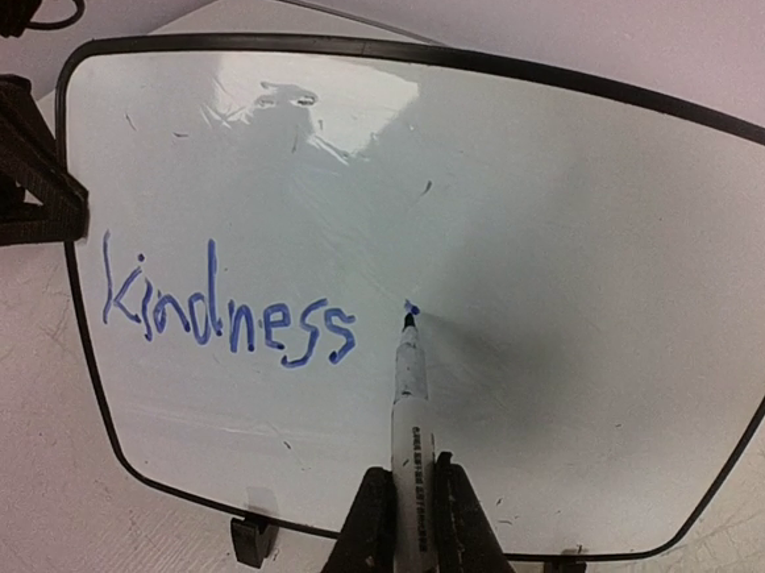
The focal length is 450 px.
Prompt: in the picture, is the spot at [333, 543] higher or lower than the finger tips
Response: Lower.

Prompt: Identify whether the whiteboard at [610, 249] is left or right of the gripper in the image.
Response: right

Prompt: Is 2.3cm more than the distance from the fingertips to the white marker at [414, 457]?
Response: Yes.

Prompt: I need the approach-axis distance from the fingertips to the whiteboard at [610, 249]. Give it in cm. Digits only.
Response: 5.3

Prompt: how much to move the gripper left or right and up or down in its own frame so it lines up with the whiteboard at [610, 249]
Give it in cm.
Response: right 5.7; up 3.4

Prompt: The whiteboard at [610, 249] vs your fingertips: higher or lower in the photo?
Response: Higher.

